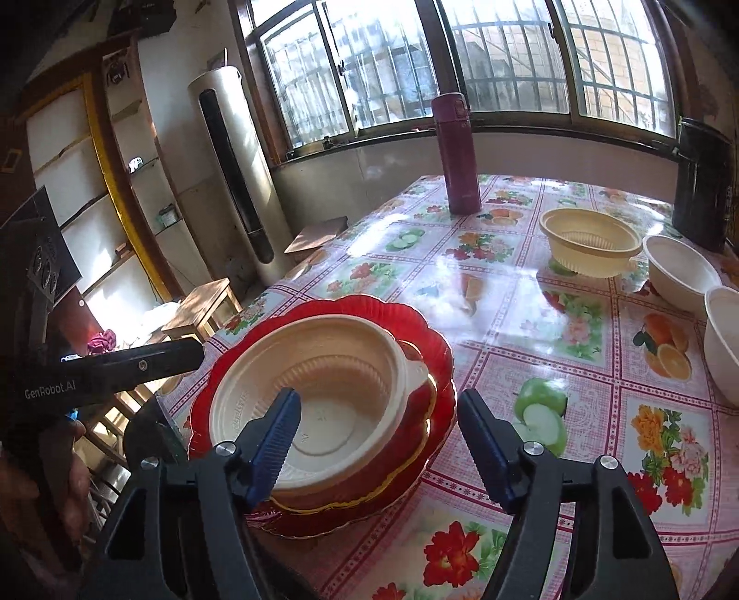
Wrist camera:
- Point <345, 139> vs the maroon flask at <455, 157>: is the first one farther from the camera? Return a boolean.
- True
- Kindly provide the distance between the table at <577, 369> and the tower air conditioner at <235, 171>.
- ~1965 mm
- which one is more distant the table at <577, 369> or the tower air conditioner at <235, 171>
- The tower air conditioner is farther.
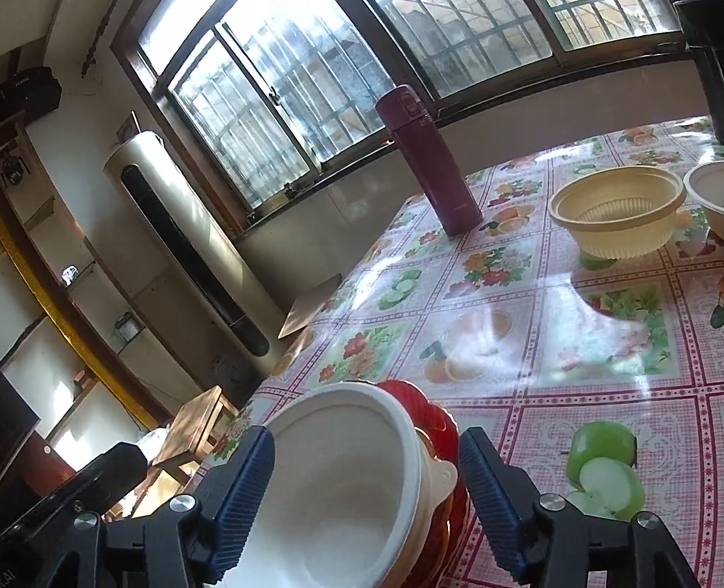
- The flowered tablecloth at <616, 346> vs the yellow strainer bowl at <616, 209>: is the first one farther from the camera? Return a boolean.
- False
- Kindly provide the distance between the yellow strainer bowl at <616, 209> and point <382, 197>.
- ~1345 mm
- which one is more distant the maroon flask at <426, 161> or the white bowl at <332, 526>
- The maroon flask is farther.
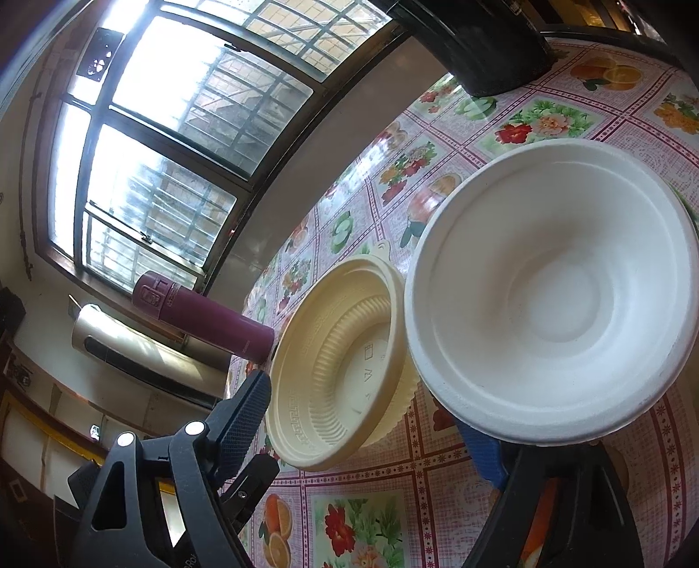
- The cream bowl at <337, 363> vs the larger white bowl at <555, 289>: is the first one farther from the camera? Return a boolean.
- True
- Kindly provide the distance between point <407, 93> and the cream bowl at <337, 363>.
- ~1116 mm
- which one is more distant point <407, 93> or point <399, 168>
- Point <407, 93> is farther.
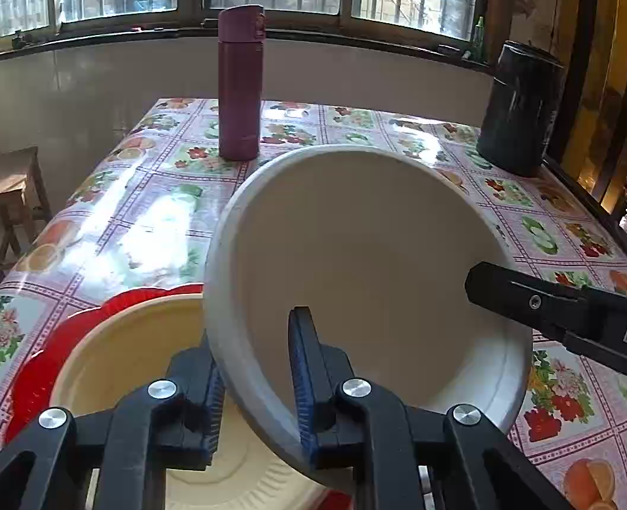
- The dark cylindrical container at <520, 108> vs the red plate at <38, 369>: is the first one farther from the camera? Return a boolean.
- True
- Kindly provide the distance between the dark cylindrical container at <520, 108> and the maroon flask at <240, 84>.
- ~513 mm
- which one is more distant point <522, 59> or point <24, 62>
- Point <24, 62> is farther.
